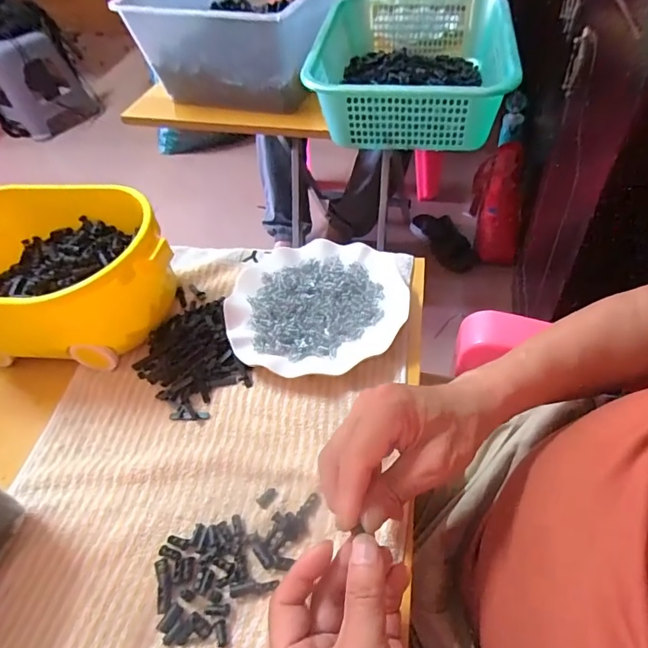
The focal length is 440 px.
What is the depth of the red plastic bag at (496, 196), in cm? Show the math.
Opposite edges: (497, 146), (496, 264)
Real span ≈ 31.8 cm
Apparent span = √((497 - 496)² + (264 - 146)²) = 118 px
Distance from the camera = focal length · real span / apparent span = 440 · 31.8 / 118 = 118.6 cm
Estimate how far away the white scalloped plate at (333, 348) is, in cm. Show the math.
Opposite edges: (224, 308), (410, 308)
Real span ≈ 19.3 cm
Apparent span = 410 - 224 = 186 px
Distance from the camera = focal length · real span / apparent span = 440 · 19.3 / 186 = 45.7 cm
